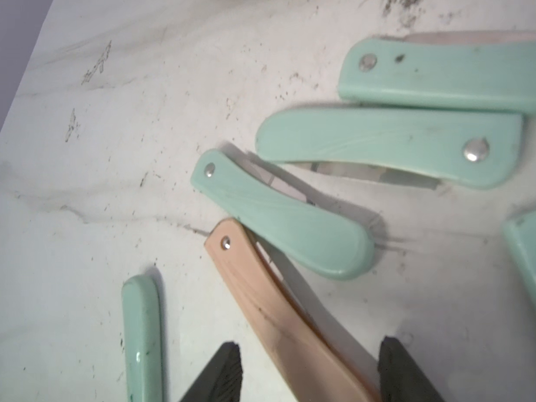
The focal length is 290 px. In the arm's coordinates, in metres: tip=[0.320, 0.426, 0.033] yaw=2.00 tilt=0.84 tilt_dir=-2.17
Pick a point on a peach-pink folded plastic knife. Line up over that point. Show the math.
Peach-pink folded plastic knife: at (289, 328)
Spot straight below the gripper: (316, 353)
Gap right in the picture ~ -0.010 m
Gap up in the picture ~ 0.007 m
Picture right, in the arm's axes = (cos(yaw), sin(yaw)) = (cos(2.00), sin(2.00)) = (-0.416, 0.909)
Picture up, in the arm's axes = (-sin(yaw), cos(yaw)) = (-0.909, -0.416)
Move = gap right * picture right + gap up * picture up = -0.010 * (-0.416, 0.909) + 0.007 * (-0.909, -0.416) = (-0.002, -0.012) m
Target = tip + move = (0.320, 0.426) + (-0.002, -0.012) = (0.318, 0.414) m
Distance to move = sqrt((-0.002)**2 + (-0.012)**2) = 0.012 m
Lined up to begin with (within 0.02 m)? 0.012 < 0.02, so yes
